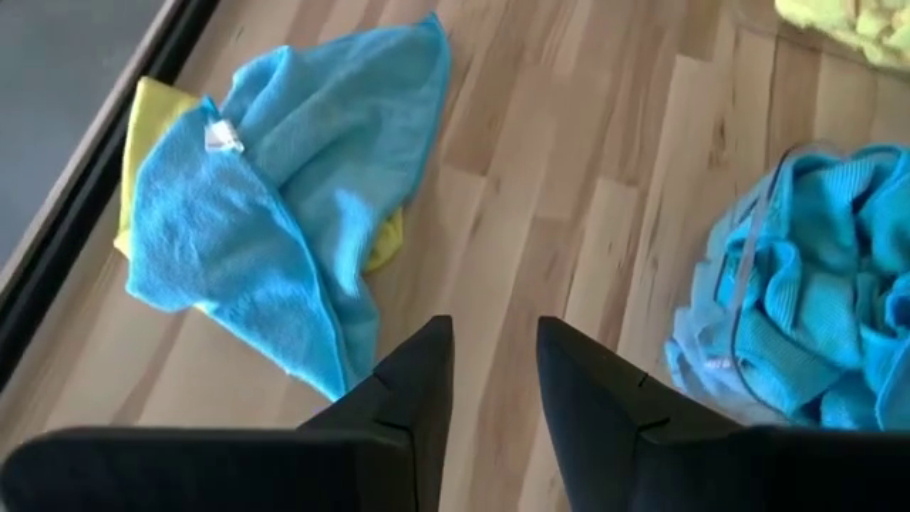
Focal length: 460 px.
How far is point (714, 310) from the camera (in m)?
0.299
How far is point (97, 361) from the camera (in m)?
0.321
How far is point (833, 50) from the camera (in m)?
0.424
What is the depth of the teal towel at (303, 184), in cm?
32.0
